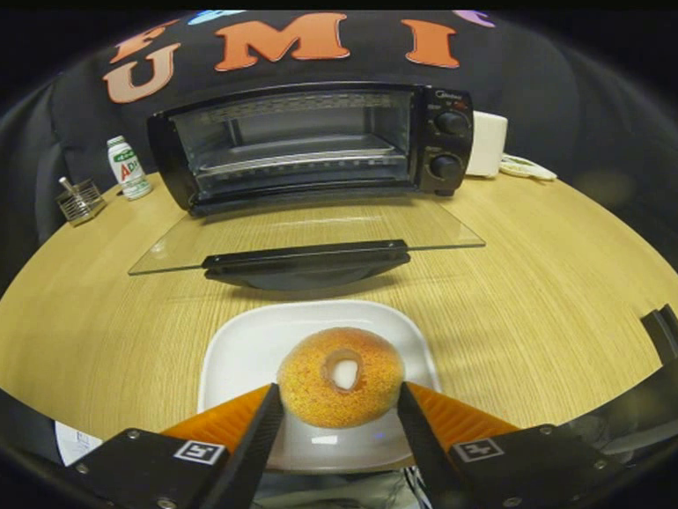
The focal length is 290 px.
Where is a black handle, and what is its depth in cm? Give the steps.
Pixel: (306, 261)
Edges: (205, 276), (410, 259)
Apparent span = √((410 − 205)² + (276 − 259)²) = 206 px
Real span ≈ 14.4 cm
Distance = focal length × real span / apparent span = 290 × 14.4 / 206 = 20.3 cm
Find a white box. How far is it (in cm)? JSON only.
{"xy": [487, 143], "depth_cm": 36.4}
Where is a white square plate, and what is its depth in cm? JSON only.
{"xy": [245, 350], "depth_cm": 18.7}
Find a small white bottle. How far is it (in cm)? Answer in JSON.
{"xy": [128, 167], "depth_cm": 42.1}
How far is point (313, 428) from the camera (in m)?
0.144
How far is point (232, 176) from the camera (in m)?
0.301
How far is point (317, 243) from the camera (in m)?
0.274
